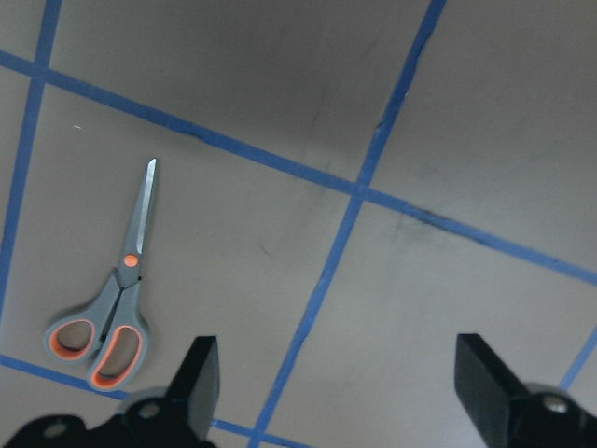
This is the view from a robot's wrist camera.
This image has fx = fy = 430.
(1) If the scissors at (110, 326) were dragged vertically to the bottom of the photo, would the bottom-right quarter contain it?
Solution: no
(2) After a horizontal flip of this photo, the gripper would be on which side of the scissors at (110, 326): left or right?
Solution: left
